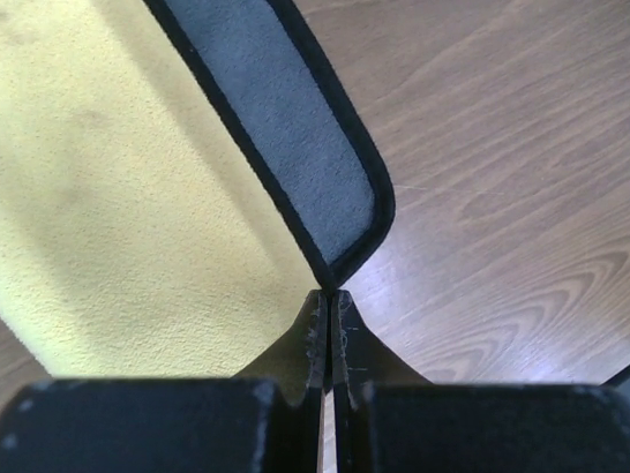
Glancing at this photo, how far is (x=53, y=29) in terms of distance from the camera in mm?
172

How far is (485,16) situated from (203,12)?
13.8cm

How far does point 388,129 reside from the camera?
214mm

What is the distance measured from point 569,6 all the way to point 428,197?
0.134 metres

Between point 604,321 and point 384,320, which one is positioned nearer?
point 384,320

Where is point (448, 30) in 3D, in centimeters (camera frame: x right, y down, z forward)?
(6.6, -10.2, 21.8)

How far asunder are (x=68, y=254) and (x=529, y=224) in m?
0.226

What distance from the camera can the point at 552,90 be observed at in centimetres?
24.0

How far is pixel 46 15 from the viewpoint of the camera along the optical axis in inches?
6.70

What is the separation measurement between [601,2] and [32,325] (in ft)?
1.061

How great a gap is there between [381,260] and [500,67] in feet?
0.387

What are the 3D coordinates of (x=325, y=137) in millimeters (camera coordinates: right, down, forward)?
(5, -45, 204)

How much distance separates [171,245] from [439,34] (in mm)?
160

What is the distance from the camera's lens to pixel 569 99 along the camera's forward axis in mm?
244

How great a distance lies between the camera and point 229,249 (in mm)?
195

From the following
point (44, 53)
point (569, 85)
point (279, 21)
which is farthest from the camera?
point (569, 85)

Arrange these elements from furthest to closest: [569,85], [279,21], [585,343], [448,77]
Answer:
[585,343] > [569,85] > [448,77] > [279,21]

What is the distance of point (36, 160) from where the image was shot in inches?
6.87

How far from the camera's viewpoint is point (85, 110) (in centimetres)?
17.8

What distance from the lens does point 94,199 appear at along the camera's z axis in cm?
18.0

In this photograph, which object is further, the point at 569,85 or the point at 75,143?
the point at 569,85

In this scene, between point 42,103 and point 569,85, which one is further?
point 569,85

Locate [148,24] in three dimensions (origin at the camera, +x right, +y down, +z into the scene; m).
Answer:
(-0.067, -0.085, 0.182)
